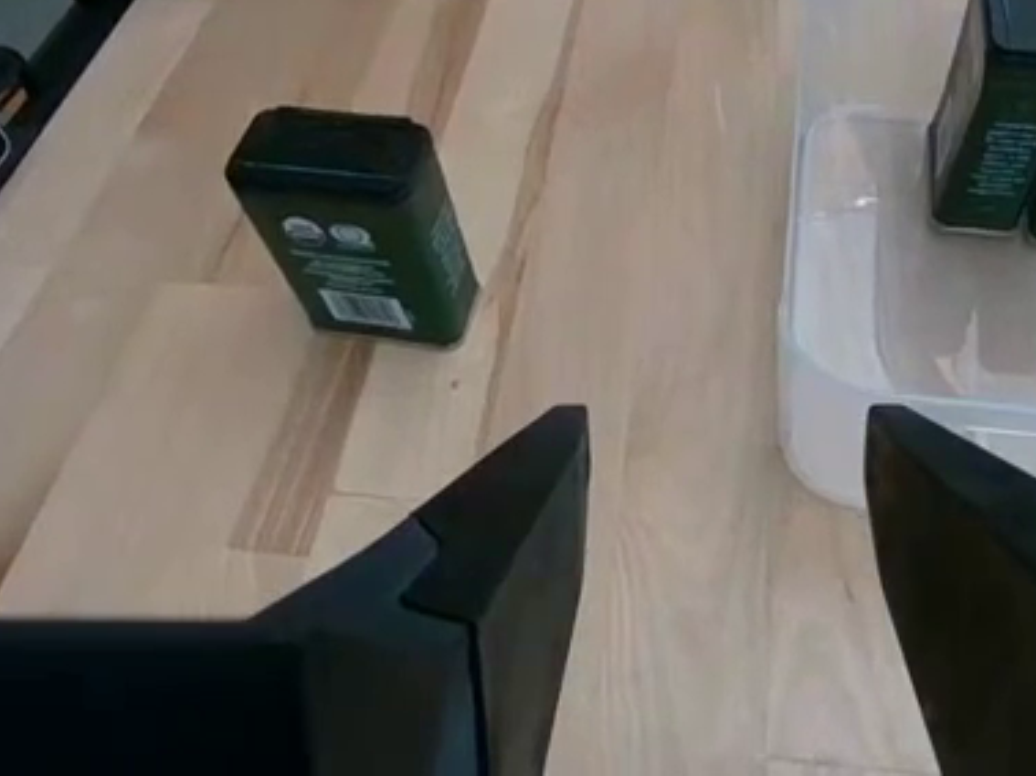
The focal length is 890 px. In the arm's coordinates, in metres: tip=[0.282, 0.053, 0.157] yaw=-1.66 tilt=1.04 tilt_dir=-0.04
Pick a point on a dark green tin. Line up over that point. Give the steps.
Dark green tin: pixel (338, 174)
Going straight down, the gripper lands at: (736, 736)
Offset right in the picture: about -0.105 m
Offset up in the picture: about 0.129 m
Picture right, in the arm's axes = (cos(yaw), sin(yaw)) = (cos(-1.66), sin(-1.66)) = (-0.089, -0.996)
Picture up, in the arm's axes = (-sin(yaw), cos(yaw)) = (0.996, -0.089)
Move = offset right * picture right + offset up * picture up = -0.105 * (-0.089, -0.996) + 0.129 * (0.996, -0.089) = (0.138, 0.093) m
New position = tip + move = (0.282, 0.053) + (0.138, 0.093) = (0.420, 0.146) m
Distance to move = sqrt(0.138^2 + 0.093^2) = 0.166 m
Already lined up (within 0.02 m)? 0.166 >= 0.02, so no
